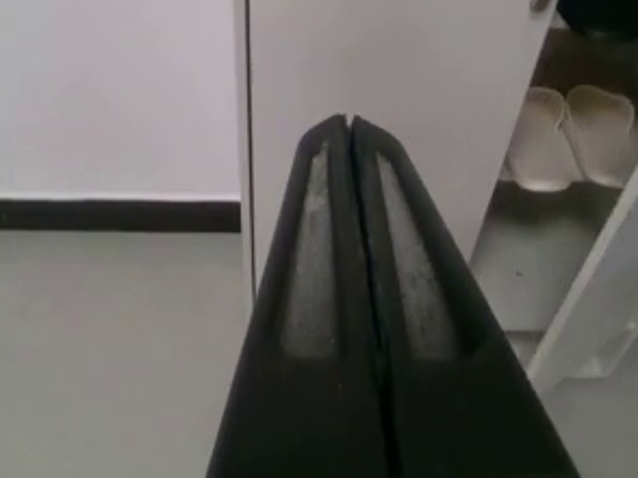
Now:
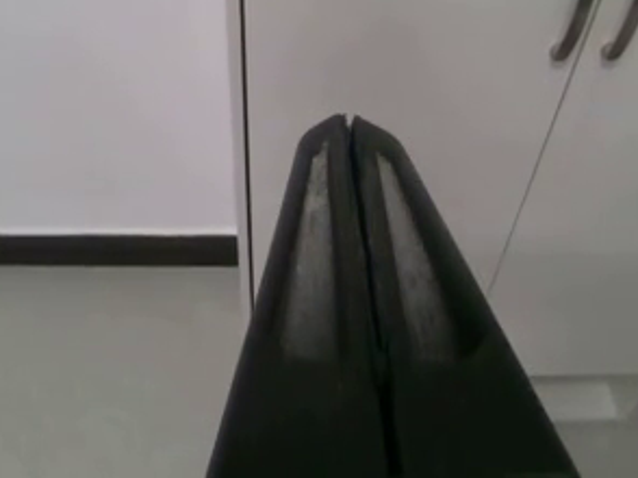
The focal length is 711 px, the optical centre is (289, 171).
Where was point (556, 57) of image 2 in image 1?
[535, 9]
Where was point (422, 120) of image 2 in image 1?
[411, 69]
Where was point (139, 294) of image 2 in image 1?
[145, 257]
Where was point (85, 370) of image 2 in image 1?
[93, 327]
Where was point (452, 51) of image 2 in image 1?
[439, 2]
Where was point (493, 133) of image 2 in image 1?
[478, 83]
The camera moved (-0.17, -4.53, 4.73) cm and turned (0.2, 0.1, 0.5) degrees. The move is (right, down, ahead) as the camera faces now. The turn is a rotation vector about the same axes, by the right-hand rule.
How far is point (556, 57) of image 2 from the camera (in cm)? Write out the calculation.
Same point in image 1: (535, 9)
Lens distortion: small
With the camera's turn undone = (535, 9) rotated by (-0.2, -0.1, -0.5) degrees = (532, 10)
Disparity in y = 10 − 57 = -47 px
Pixels from centre = 10 − 171 = -161 px
Depth = (focal length × move down − pixels from centre × move ahead) / disparity = (711 × (-4.53) − (-161) × 4.73) / (-47) = (-3220.83 − (-761.53)) / (-47) = -2459.3 / (-47) = 52.3 cm
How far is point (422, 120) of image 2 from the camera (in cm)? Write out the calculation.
Same point in image 1: (411, 69)
Lens distortion: small
With the camera's turn undone = (411, 69) rotated by (-0.2, -0.1, -0.5) degrees = (409, 71)
Disparity in y = 71 − 120 = -49 px
Pixels from centre = 71 − 171 = -100 px
Depth = (focal length × move down − pixels from centre × move ahead) / disparity = (711 × (-4.53) − (-100) × 4.73) / (-49) = (-3220.83 − (-473)) / (-49) = -2747.83 / (-49) = 56.1 cm
